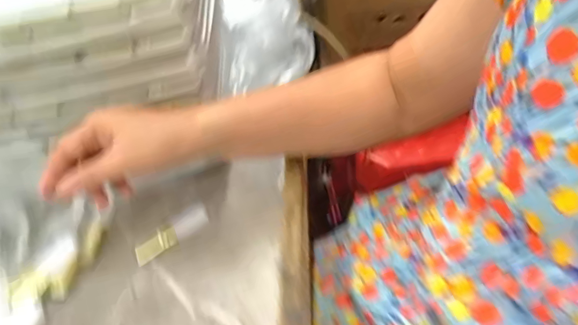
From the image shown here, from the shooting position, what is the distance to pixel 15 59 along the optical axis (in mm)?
355

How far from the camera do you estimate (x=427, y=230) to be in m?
0.385

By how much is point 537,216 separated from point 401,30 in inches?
34.60

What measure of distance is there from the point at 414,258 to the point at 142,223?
0.270 meters

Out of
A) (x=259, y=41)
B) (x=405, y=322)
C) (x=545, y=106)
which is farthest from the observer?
(x=259, y=41)

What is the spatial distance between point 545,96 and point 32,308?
1.364ft

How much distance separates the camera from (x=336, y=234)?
0.495 m

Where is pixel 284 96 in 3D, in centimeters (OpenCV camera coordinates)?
(-0.4, -5.9, 38.0)

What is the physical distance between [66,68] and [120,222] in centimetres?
15.7

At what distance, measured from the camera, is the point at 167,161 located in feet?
1.179

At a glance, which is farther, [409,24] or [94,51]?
[409,24]

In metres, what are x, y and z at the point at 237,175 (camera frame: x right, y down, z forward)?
(-0.053, 0.013, 0.442)

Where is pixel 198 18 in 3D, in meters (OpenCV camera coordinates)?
(-0.078, -0.124, 0.370)

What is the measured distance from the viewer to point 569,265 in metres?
0.199

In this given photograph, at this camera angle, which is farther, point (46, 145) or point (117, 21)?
point (46, 145)

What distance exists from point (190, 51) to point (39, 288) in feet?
0.820

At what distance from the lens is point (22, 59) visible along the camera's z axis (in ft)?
1.170

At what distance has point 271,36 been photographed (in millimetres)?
516

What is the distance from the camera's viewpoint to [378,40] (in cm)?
101.2

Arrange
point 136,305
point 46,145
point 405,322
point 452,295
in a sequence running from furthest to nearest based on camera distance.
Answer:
point 46,145, point 136,305, point 405,322, point 452,295

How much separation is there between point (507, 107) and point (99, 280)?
368mm

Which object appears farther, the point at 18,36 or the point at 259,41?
the point at 259,41

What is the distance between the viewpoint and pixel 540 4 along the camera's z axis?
208mm
